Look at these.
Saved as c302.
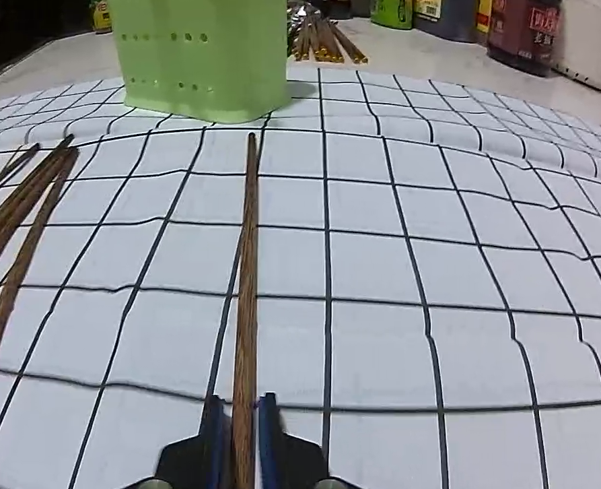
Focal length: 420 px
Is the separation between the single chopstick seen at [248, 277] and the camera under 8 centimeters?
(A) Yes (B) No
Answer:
B
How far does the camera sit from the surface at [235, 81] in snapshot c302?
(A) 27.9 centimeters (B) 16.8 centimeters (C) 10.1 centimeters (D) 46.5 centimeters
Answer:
A
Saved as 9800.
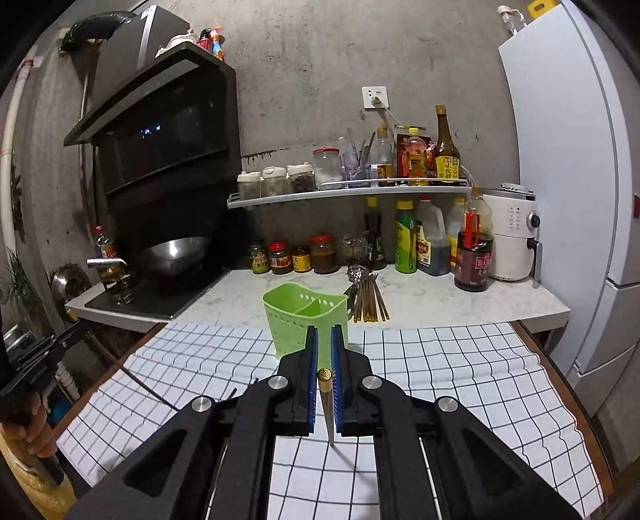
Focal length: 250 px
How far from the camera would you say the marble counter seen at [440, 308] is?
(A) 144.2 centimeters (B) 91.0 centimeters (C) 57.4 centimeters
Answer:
C
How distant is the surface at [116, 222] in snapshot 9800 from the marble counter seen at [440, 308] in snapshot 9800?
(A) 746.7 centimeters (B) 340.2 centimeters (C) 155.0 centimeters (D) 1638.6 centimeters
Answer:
C
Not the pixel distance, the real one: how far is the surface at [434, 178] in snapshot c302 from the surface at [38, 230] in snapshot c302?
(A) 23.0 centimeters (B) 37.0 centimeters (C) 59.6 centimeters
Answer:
A
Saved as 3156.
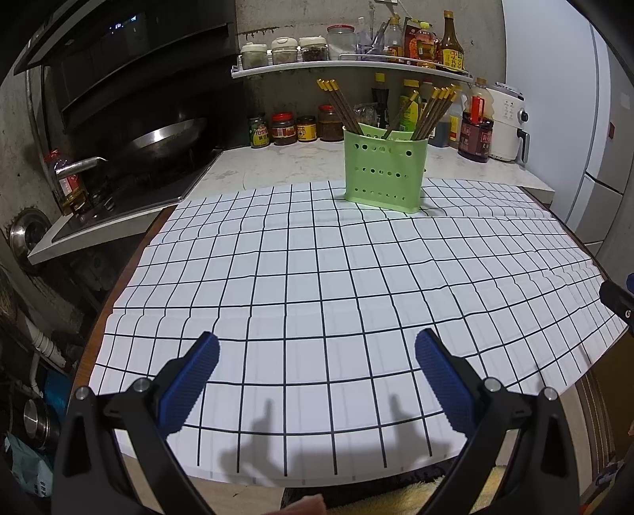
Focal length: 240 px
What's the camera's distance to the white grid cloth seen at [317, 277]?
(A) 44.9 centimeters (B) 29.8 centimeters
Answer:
B
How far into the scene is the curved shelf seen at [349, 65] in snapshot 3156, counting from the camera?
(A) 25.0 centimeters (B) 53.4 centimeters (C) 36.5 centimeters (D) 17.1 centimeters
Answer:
B
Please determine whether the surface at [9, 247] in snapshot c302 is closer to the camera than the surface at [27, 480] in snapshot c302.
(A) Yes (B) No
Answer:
B
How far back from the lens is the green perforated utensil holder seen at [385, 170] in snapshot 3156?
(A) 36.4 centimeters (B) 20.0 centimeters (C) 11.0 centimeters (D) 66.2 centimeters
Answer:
A
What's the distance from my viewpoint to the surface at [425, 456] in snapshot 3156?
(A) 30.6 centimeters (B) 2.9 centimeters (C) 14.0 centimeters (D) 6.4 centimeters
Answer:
C
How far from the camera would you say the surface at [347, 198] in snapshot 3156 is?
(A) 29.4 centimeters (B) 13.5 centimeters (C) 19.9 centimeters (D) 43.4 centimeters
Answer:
D
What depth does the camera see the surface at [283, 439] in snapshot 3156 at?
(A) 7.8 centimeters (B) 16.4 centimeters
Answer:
B
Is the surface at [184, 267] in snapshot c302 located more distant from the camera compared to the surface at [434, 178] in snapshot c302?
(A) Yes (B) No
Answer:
B
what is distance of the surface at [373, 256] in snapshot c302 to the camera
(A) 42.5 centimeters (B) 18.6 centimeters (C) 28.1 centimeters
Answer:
B
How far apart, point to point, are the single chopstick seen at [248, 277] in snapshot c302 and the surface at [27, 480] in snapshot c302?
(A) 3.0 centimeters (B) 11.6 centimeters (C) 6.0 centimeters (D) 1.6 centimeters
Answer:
B
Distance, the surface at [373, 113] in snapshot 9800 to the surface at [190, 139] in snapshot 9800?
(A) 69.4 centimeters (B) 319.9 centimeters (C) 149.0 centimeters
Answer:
A
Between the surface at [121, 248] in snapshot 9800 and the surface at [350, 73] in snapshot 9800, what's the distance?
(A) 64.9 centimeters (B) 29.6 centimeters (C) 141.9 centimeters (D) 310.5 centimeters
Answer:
C
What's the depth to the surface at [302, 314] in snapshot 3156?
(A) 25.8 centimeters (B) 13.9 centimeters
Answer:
A
